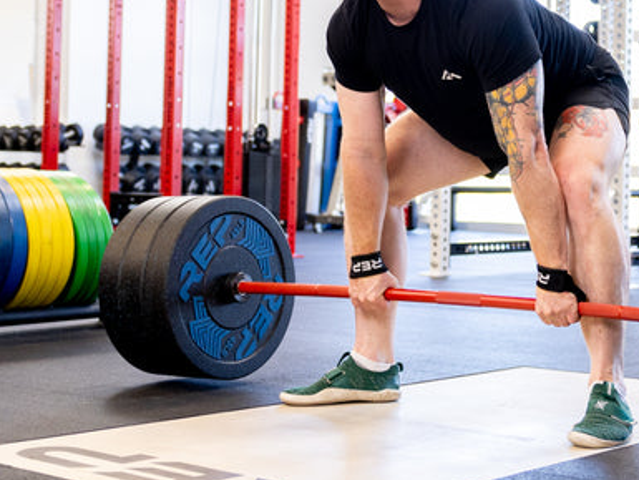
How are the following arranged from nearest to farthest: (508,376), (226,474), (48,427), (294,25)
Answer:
(226,474) → (48,427) → (508,376) → (294,25)

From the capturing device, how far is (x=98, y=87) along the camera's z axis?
10661 mm

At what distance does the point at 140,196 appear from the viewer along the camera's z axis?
6.08 m

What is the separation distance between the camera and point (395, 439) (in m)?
2.28

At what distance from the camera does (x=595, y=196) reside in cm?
223

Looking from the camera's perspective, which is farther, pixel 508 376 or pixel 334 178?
pixel 334 178

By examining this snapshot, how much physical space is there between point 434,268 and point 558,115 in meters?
3.54

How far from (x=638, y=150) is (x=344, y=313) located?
3.75m

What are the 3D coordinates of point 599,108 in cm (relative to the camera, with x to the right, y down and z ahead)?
(51, -24, 232)

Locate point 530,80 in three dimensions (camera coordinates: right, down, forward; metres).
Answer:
(0.34, -0.26, 2.08)

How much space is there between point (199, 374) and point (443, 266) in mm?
3165

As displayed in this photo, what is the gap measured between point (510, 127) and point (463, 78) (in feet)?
0.51

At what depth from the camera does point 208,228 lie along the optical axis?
9.06 feet

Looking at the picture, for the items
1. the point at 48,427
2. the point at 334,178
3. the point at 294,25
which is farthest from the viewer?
the point at 334,178

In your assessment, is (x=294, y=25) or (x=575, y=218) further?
(x=294, y=25)

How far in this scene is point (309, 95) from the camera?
1160 cm

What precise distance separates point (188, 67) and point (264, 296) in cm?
853

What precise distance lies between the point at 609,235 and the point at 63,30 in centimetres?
886

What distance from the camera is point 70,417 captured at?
8.45 ft

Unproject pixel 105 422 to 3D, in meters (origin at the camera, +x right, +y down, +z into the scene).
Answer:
(-0.39, 0.34, 2.51)

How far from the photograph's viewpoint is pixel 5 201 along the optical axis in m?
3.93

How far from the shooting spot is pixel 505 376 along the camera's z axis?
305 cm
